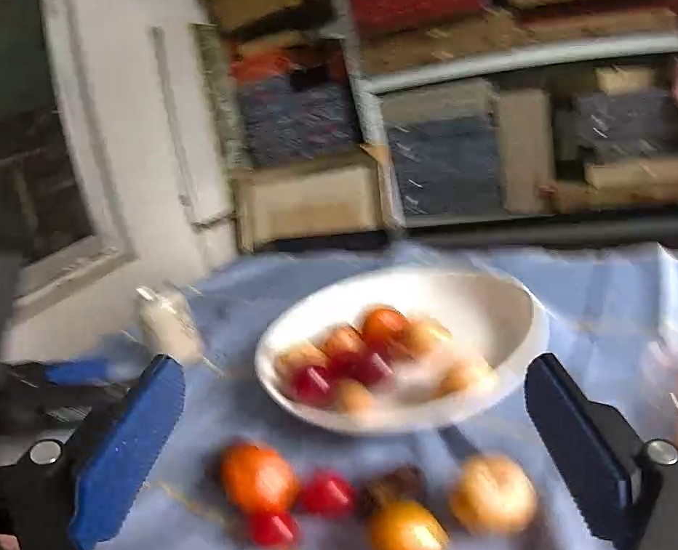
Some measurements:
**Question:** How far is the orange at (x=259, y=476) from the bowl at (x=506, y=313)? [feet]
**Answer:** The straight-line distance between the orange at (x=259, y=476) and the bowl at (x=506, y=313) is 0.9ft.

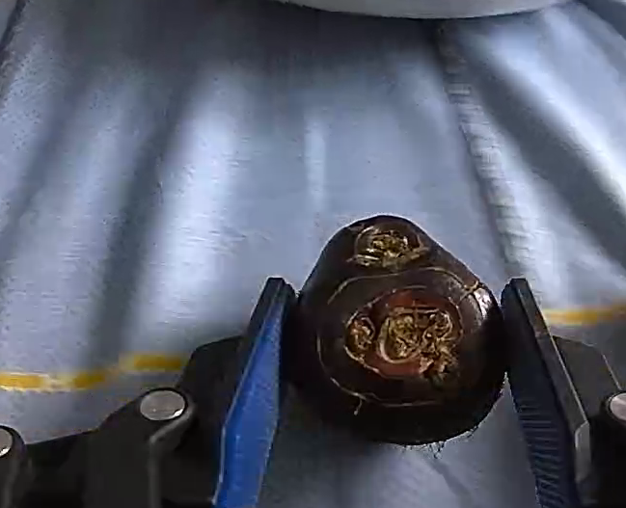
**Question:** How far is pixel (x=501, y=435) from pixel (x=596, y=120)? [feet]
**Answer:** The straight-line distance between pixel (x=501, y=435) and pixel (x=596, y=120) is 0.4ft.

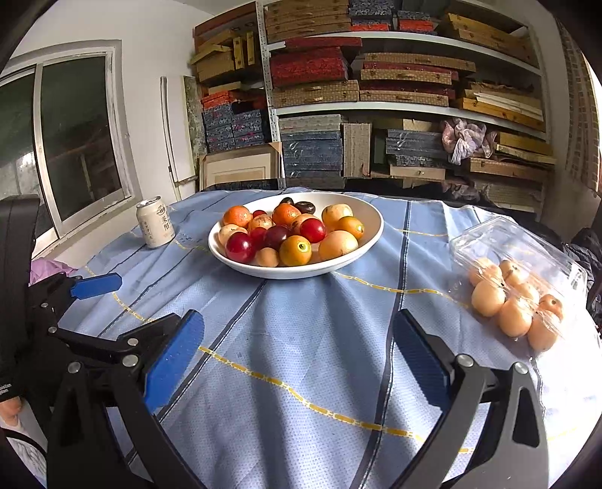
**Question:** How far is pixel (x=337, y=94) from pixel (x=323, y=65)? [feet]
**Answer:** The straight-line distance between pixel (x=337, y=94) and pixel (x=323, y=65) is 0.7ft.

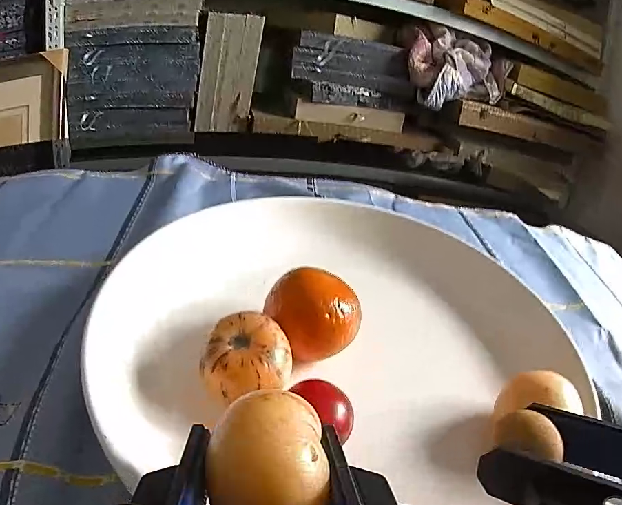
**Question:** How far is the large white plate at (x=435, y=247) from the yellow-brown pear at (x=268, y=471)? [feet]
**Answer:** The straight-line distance between the large white plate at (x=435, y=247) and the yellow-brown pear at (x=268, y=471) is 0.8ft.

